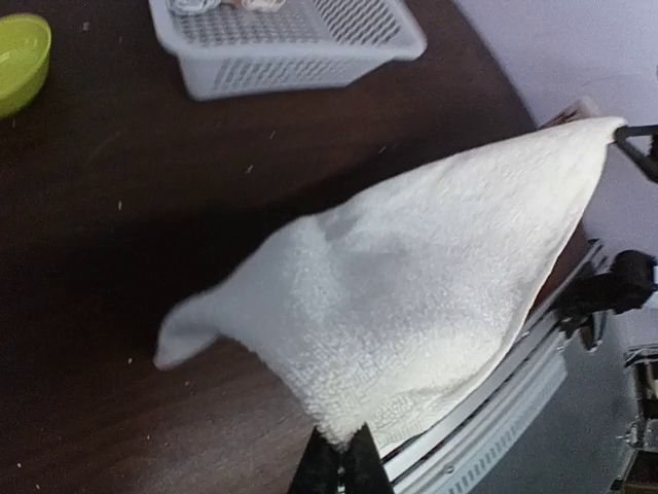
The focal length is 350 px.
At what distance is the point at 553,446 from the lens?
15.81 inches

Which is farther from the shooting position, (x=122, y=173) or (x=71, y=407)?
(x=122, y=173)

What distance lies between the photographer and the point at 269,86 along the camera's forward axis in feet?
1.05

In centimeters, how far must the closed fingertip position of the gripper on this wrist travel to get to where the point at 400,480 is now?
26.8

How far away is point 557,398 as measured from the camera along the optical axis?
425 millimetres

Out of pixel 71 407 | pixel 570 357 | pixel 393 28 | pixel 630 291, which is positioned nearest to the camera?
pixel 71 407

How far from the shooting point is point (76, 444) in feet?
0.61

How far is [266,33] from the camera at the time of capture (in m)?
0.35

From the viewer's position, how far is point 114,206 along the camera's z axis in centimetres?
24.6

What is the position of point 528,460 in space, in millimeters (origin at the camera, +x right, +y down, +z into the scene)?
(266, 281, 373)

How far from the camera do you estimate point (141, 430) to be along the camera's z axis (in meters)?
0.21

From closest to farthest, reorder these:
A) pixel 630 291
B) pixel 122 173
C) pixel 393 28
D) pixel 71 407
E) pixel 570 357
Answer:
pixel 71 407 → pixel 122 173 → pixel 393 28 → pixel 630 291 → pixel 570 357

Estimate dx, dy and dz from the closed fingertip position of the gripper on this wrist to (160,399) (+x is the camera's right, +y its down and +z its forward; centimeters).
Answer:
(-13.8, 5.7, 13.5)

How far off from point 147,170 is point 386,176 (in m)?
0.25

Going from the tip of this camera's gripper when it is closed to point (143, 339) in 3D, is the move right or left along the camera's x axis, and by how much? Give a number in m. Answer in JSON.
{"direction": "left", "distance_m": 0.152}

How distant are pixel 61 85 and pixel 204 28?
6.69 inches

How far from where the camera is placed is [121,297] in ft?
0.77

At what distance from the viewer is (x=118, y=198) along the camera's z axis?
249 mm

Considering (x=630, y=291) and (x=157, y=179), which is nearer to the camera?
(x=157, y=179)

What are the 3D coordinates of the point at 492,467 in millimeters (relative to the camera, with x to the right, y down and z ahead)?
(191, 258, 343)

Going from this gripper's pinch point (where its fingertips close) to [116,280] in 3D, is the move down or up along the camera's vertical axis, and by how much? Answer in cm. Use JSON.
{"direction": "up", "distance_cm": 3.5}

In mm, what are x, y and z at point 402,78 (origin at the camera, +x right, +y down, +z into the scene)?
(92, -252, 440)

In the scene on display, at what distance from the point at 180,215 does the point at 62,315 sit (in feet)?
0.43

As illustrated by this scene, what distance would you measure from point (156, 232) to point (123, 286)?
5.3 centimetres

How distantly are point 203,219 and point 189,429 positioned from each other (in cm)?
17.3

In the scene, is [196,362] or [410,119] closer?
[196,362]

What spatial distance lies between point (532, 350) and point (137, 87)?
0.57m
